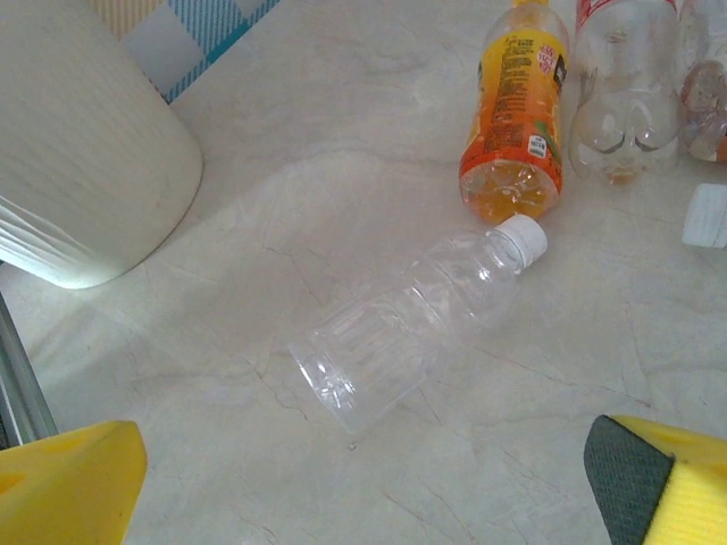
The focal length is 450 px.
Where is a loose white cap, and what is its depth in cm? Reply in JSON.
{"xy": [707, 216], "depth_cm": 22.1}
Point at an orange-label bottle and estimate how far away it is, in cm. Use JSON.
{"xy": [511, 125], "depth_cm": 26.9}
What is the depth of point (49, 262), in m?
0.388
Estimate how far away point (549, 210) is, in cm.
30.1
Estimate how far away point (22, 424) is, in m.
0.376
